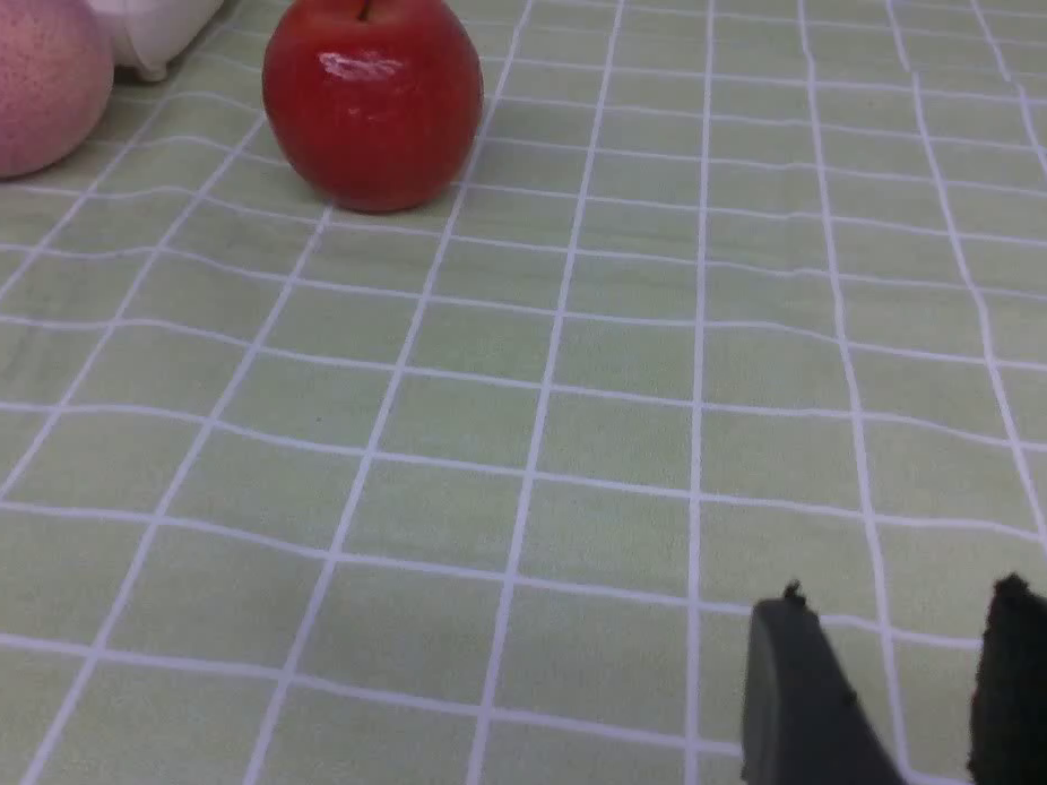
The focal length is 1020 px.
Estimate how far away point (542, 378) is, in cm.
32.6
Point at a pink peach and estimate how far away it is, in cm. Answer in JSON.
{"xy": [2, 63], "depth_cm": 36.7}
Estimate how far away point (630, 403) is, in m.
0.319
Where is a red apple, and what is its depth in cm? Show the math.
Pixel: (373, 69)
Edge pixels: (265, 106), (482, 106)
Size in the image = 482 - 265 = 217 px
Actual size ~ 7.8 cm
Distance from the camera = focal length * actual size / size in the image = 1020 * 7.8 / 217 = 36.7 cm
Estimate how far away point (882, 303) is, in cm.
35.8
